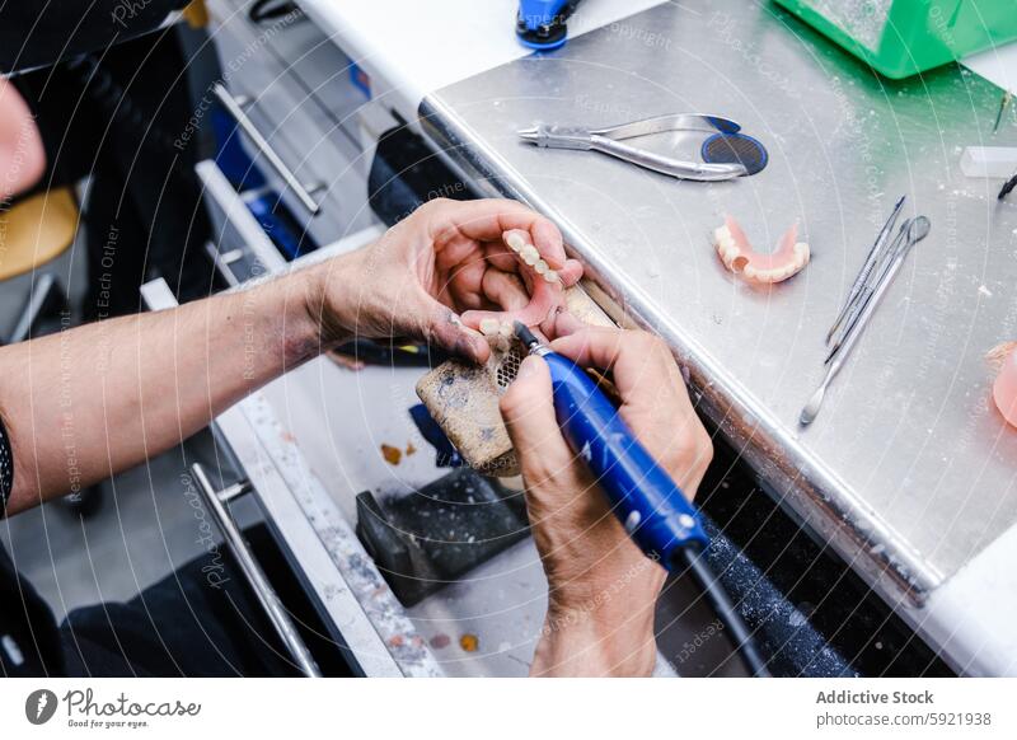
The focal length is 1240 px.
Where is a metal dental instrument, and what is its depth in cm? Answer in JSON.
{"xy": [656, 162], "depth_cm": 64.0}
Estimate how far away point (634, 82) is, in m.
0.688
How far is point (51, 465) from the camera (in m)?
0.658
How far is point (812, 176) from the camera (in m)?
0.638
